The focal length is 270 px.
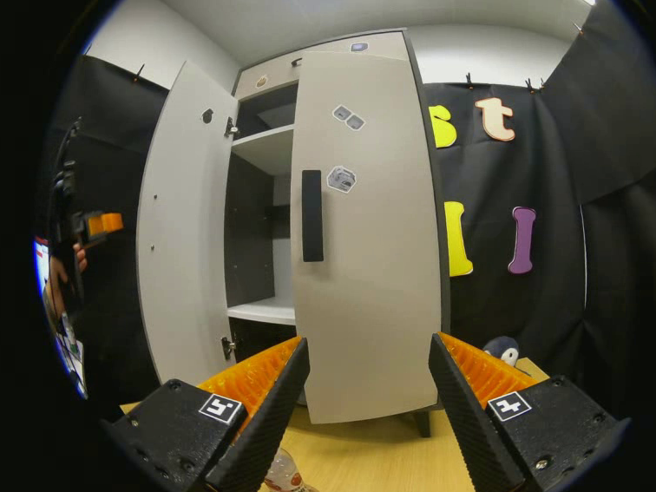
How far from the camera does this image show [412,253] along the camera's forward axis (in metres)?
0.388

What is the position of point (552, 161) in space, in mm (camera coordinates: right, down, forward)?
(936, -423, 734)

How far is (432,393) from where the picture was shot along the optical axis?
35.7 cm

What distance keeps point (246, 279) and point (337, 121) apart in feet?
1.820

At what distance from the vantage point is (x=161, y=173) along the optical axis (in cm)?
45.4

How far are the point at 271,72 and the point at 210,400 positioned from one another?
2.867 feet

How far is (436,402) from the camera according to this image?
1.163 feet

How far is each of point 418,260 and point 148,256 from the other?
19.95 inches

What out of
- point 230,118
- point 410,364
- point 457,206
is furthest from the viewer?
point 457,206

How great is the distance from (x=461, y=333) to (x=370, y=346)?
673 mm

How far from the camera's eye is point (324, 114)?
1.290 ft

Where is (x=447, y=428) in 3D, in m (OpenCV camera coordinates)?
(0.237, 0.450, 0.376)

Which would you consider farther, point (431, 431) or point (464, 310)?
point (464, 310)

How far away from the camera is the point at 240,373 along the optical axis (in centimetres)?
10.4

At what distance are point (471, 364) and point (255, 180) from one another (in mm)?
813

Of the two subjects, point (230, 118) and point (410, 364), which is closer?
point (410, 364)

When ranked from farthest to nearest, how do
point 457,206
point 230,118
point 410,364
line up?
point 457,206, point 230,118, point 410,364

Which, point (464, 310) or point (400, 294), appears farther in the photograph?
point (464, 310)

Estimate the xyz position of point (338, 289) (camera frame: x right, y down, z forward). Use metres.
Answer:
(0.015, 0.070, 0.373)

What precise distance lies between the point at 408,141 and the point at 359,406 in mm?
519

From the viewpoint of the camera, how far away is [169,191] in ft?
1.587

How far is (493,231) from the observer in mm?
832

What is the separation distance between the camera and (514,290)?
791 mm
